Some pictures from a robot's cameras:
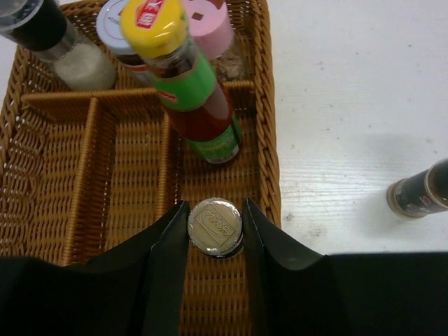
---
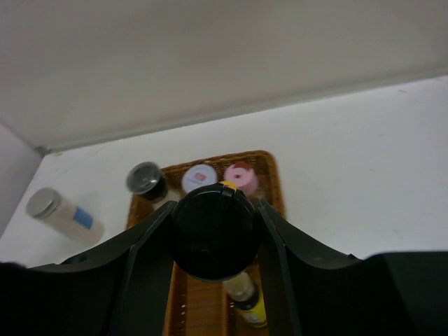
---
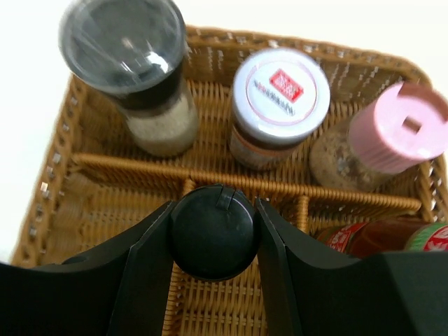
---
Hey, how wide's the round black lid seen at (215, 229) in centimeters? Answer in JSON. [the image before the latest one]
{"answer_cm": 4}
